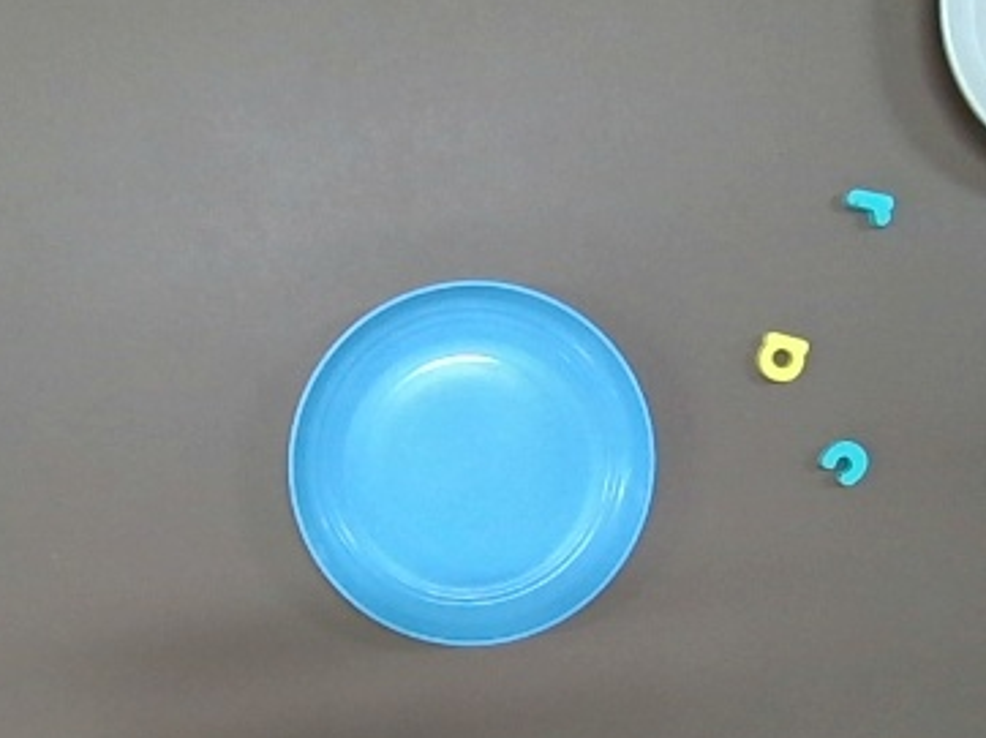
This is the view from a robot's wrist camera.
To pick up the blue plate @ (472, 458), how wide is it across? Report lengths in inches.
7.7 in
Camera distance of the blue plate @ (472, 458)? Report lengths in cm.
58.4 cm
